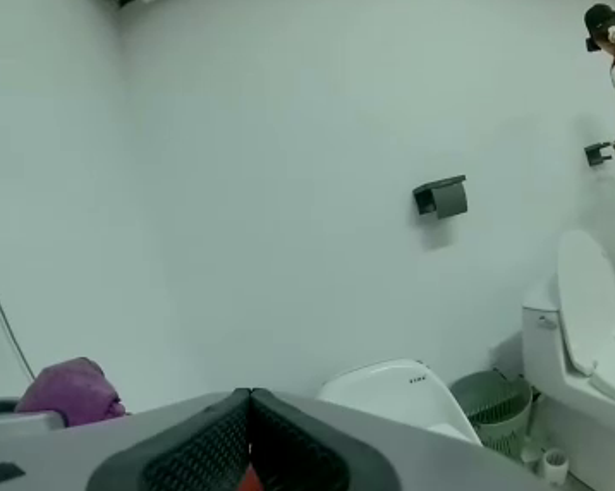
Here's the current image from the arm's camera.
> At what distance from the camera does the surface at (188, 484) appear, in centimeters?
5.8 centimetres.
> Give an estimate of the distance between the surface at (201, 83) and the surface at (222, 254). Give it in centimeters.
76.8 centimetres.
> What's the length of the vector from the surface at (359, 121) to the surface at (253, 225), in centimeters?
59.8 centimetres.
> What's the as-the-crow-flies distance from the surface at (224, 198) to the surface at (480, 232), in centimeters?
105.1 centimetres.
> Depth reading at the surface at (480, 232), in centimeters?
102.6 centimetres.
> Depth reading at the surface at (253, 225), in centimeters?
98.5 centimetres.
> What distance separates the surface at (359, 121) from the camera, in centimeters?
101.0 centimetres.
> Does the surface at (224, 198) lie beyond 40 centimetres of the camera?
Yes.
